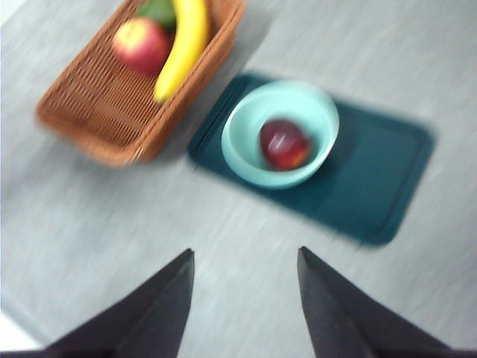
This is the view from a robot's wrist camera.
[INFO] measured fingertip distance to the dark tray near (360,192): 27 cm
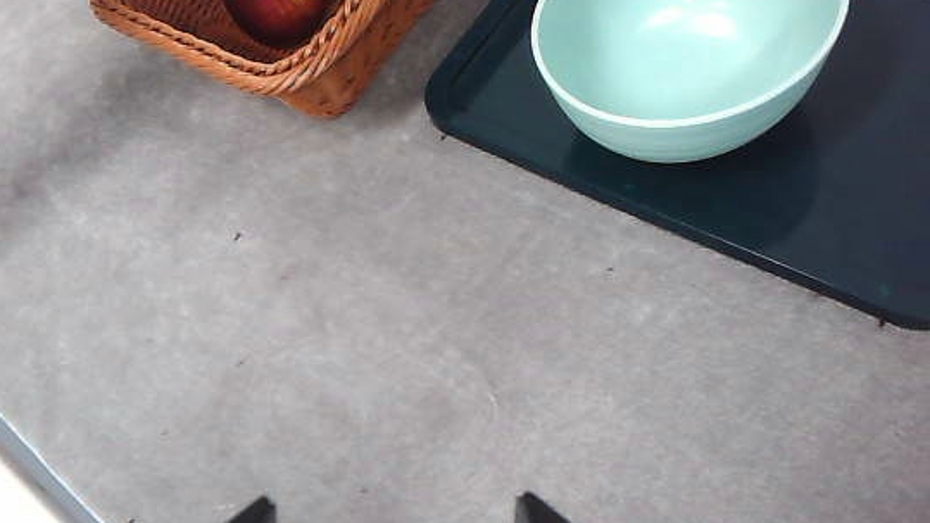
[INFO] measured fingertip distance to the dark tray near (820,202): 28 cm
